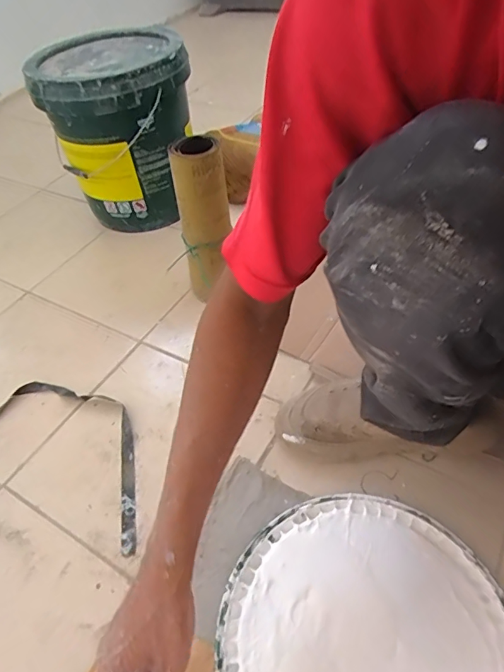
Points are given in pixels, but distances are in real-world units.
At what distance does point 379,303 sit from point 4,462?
647 mm

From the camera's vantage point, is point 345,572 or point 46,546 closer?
point 345,572

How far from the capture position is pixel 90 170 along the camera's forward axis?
0.91 m

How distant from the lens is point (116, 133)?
2.786 feet

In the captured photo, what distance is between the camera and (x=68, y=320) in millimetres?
869

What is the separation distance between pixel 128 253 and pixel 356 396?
625mm

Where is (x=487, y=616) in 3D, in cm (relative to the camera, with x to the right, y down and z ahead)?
(24.4, 29.1, 48.1)

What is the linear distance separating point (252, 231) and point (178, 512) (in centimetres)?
23.9

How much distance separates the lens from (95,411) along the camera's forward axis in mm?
722

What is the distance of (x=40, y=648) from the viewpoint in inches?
20.00

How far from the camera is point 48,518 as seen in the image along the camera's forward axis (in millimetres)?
602

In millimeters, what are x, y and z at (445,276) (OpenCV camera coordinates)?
(85, -26, 202)

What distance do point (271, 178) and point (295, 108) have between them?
1.94 inches

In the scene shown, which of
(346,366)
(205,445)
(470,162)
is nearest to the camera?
(470,162)

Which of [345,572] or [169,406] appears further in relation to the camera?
[169,406]

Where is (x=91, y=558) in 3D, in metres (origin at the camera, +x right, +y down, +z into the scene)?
(-0.196, 0.271, 0.564)

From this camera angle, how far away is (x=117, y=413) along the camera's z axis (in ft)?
2.33

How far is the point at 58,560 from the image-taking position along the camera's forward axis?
565 mm

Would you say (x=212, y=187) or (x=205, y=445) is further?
(x=212, y=187)

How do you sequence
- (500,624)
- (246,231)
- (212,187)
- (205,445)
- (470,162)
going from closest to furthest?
(470,162) < (246,231) < (205,445) < (500,624) < (212,187)

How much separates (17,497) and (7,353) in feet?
0.93

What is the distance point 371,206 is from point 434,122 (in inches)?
1.85

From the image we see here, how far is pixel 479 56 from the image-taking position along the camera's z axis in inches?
9.32
